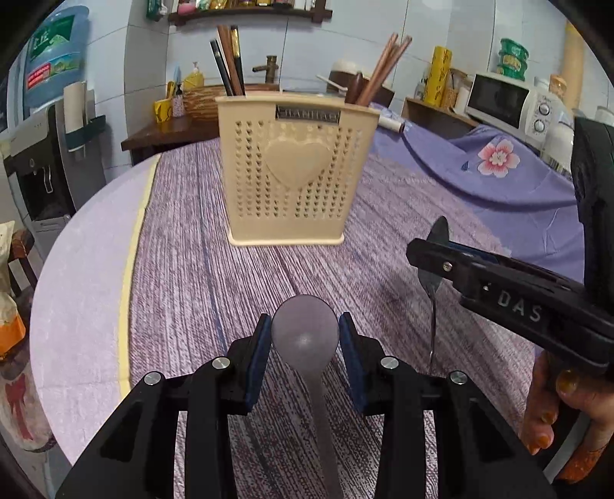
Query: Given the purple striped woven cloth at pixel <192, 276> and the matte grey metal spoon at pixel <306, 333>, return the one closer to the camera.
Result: the matte grey metal spoon
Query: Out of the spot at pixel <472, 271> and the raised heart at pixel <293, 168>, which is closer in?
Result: the spot at pixel <472, 271>
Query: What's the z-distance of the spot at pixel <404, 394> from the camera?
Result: 0.061 meters
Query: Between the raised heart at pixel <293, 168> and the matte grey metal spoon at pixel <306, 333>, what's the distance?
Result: 0.143 meters
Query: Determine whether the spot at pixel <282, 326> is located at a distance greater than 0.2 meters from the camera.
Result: no
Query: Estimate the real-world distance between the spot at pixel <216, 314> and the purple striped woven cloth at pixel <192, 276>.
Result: 0.052 meters
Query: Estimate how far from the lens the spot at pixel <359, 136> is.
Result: 0.183 meters
